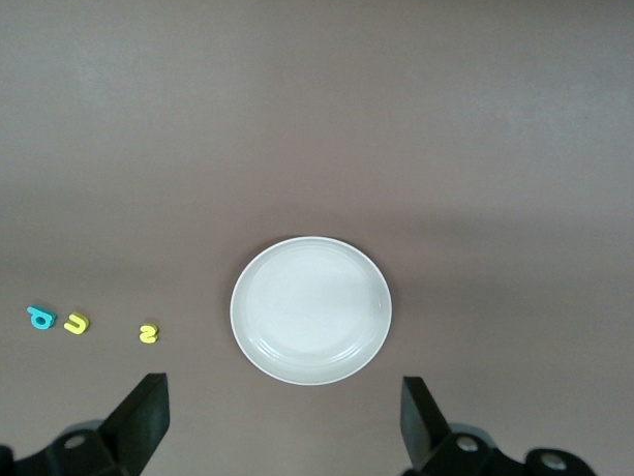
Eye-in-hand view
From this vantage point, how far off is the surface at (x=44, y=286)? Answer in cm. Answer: About 49.6 cm from the camera.
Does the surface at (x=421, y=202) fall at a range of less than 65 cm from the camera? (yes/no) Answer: yes
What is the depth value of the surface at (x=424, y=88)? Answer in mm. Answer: 455 mm, roughly.
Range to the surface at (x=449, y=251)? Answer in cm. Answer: About 50.3 cm from the camera.
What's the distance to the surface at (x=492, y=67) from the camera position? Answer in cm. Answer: 45.2 cm.
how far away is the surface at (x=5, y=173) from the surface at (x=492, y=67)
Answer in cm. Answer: My estimate is 57.5 cm.
